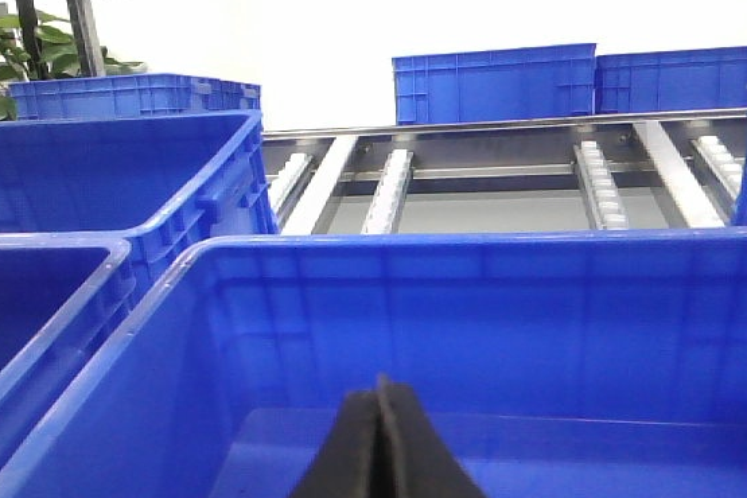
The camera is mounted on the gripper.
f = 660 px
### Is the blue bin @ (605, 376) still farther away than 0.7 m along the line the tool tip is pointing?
No.

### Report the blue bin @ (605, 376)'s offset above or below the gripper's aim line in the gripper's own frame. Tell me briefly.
Move the gripper 0.18 m down.

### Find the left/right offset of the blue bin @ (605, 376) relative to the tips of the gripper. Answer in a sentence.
Taken left-right from the claw, the blue bin @ (605, 376) is located 0.17 m to the right.

